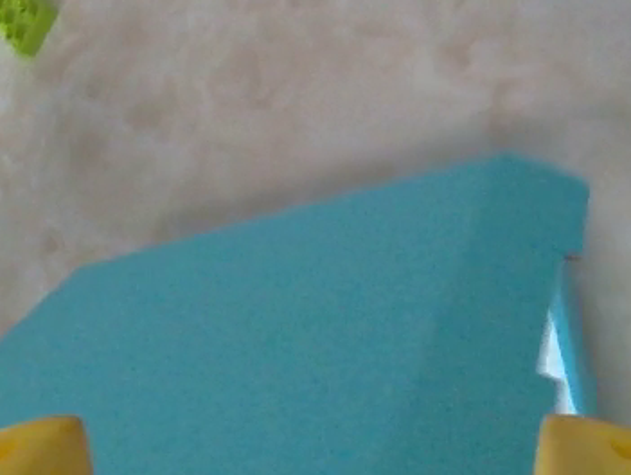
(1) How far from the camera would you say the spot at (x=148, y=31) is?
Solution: Looks like 33.0cm.
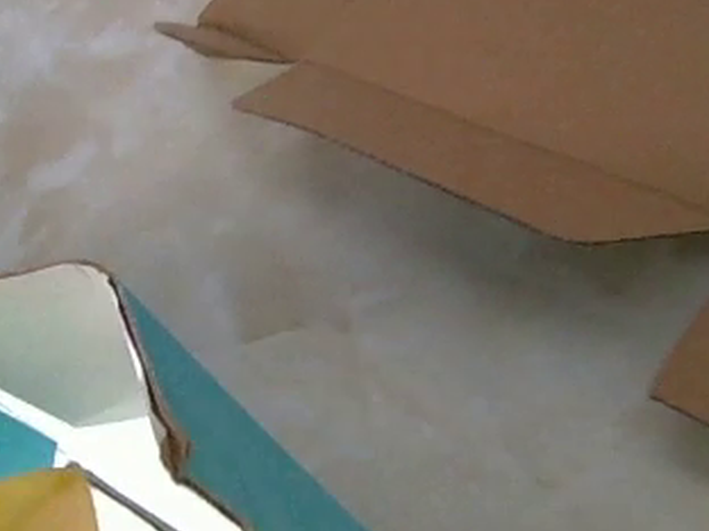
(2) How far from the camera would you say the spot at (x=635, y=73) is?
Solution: Looks like 23.9cm.
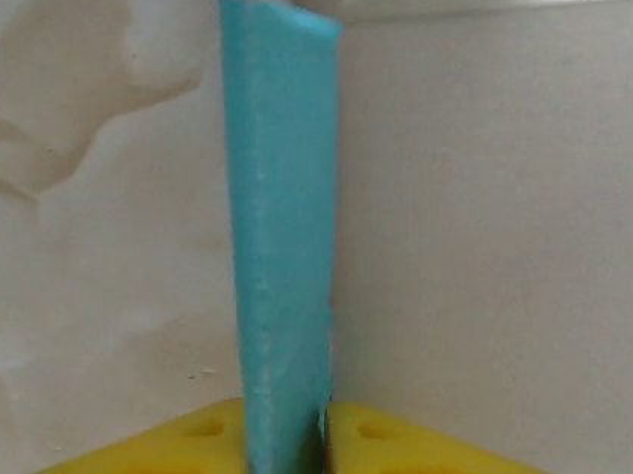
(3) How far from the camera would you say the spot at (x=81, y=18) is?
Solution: Looks like 9.2cm.
